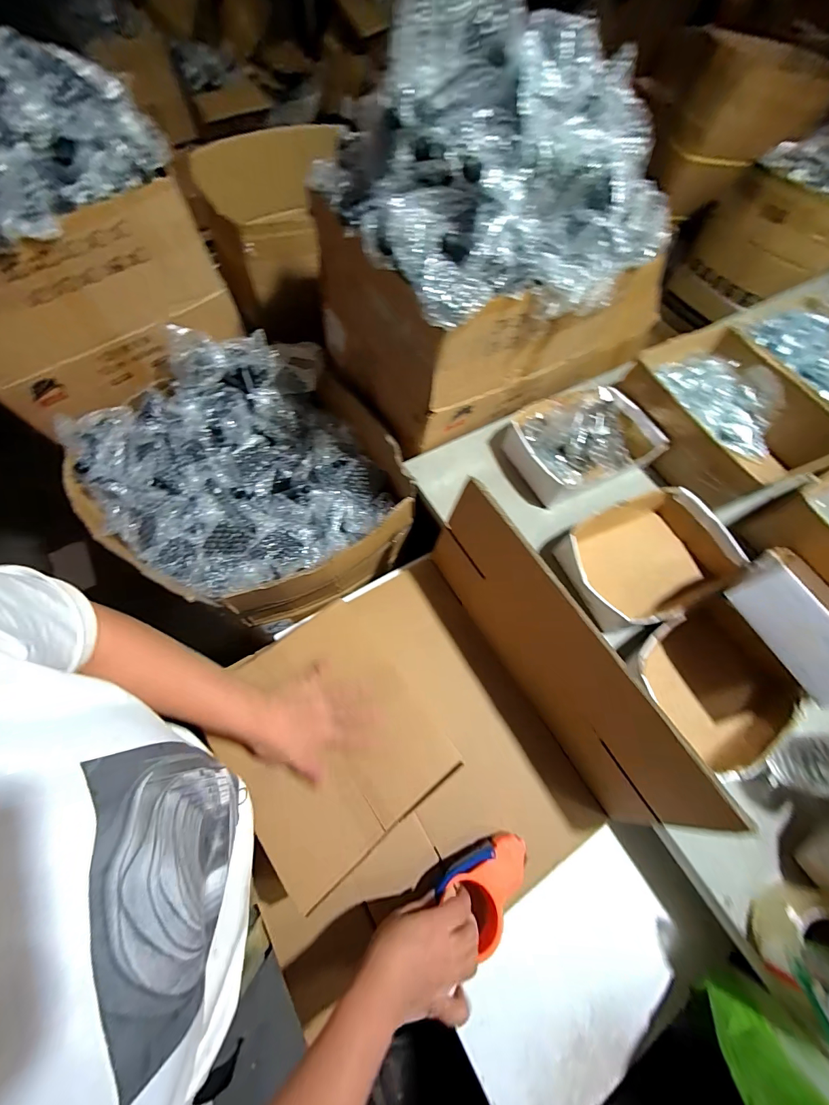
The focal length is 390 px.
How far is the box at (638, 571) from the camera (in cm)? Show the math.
Endpoints: (580, 598), (715, 516)
Actual size ≈ 25.8 cm
Apparent size = √((715 - 580)² + (598 - 516)²) = 158 px
Depth = focal length · actual size / apparent size = 390 · 25.8 / 158 = 63.7 cm
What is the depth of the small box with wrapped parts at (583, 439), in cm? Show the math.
Endpoints: (512, 468), (642, 411)
Actual size ≈ 26.6 cm
Apparent size = √((642 - 512)² + (468 - 411)²) = 142 px
Depth = focal length · actual size / apparent size = 390 · 26.6 / 142 = 73.1 cm
